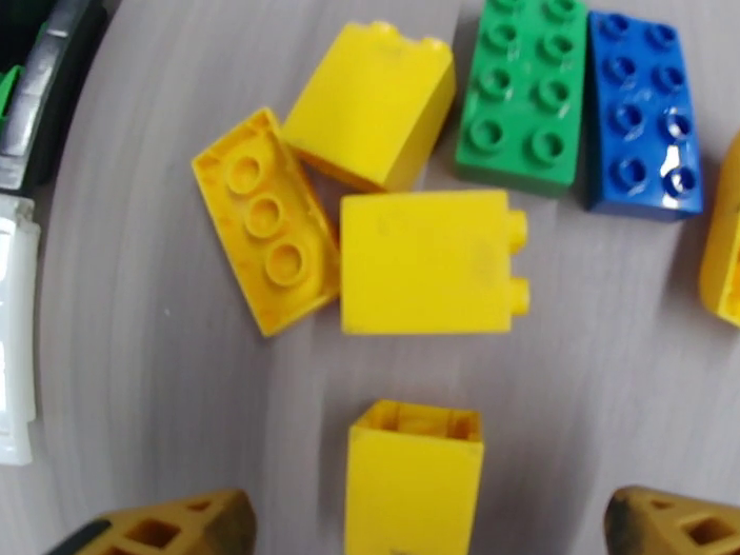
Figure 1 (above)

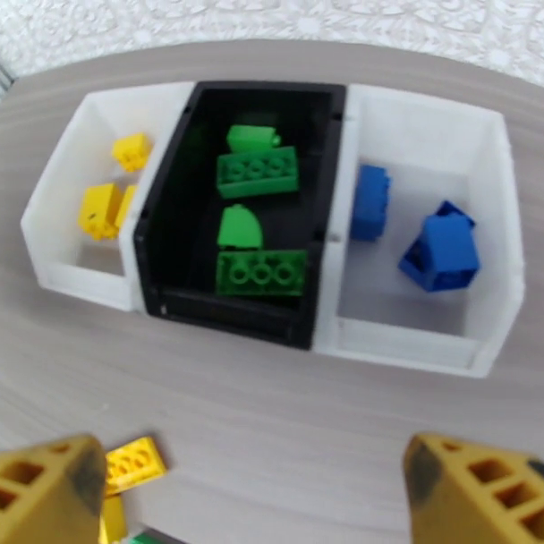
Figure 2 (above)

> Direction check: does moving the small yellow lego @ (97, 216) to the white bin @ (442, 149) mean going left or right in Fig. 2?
right
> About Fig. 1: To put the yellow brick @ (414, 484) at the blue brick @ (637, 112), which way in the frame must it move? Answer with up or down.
up
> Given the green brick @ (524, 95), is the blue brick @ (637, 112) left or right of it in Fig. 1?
right
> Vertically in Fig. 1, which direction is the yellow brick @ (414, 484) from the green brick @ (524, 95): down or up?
down
